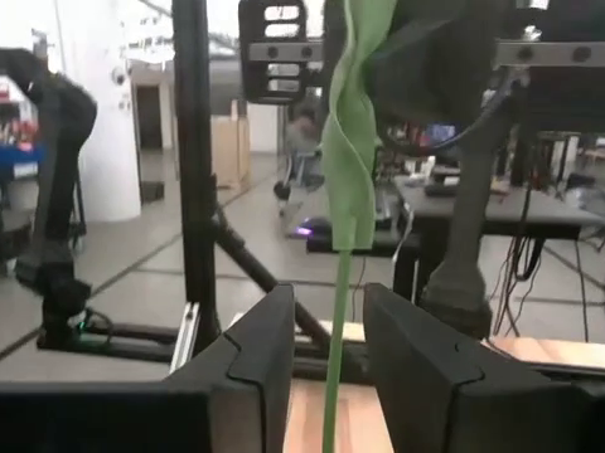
Q1. Tell me the distance between the camera and the spot at (159, 229). Use a full sentence.
A1. Along the camera's viewing axis, the spot at (159, 229) is 4.127m out.

Q2. Could you estimate how far the spot at (585, 116) is from the camera? Tell me briefly.
A2. The spot at (585, 116) sits 0.182m from the camera.

Q3. How much distance separates the camera from the spot at (286, 334)? Tell me briefly.
A3. The spot at (286, 334) sits 0.080m from the camera.

Q4. Depth of the spot at (96, 273) from the viewer? Tell me briefly.
A4. The depth of the spot at (96, 273) is 3.031m.

Q5. Do you think the spot at (440, 54) or the spot at (207, 59) is closer to the camera? Use a full sentence.
A5. Measured from the camera, the closer of the spot at (440, 54) and the spot at (207, 59) is the spot at (440, 54).

